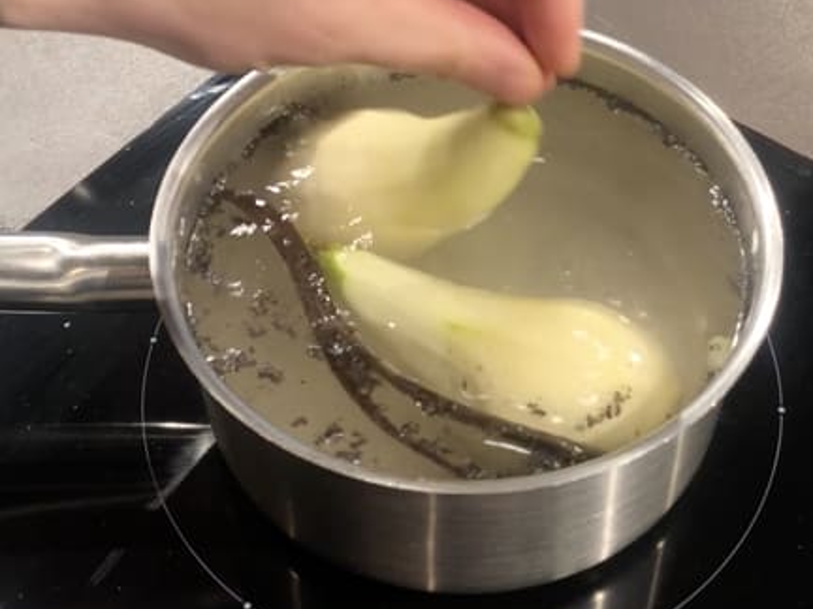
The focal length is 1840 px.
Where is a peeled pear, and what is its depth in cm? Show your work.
Pixel: (510, 350)
Edges: (330, 286), (676, 406)
Span in the image = sqrt((676 - 330)^2 + (406 - 286)^2) = 366 px
Physical span ≈ 9.3 cm
Depth = focal length * physical span / span in the image = 1840 * 9.3 / 366 = 46.8 cm
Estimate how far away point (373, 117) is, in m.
0.506
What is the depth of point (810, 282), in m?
0.536
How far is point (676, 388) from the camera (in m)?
0.464
